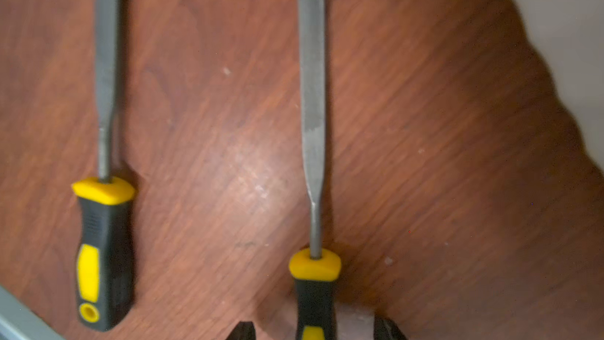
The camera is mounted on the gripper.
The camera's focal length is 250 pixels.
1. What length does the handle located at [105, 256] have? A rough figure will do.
6 cm
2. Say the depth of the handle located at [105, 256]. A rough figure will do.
9 cm
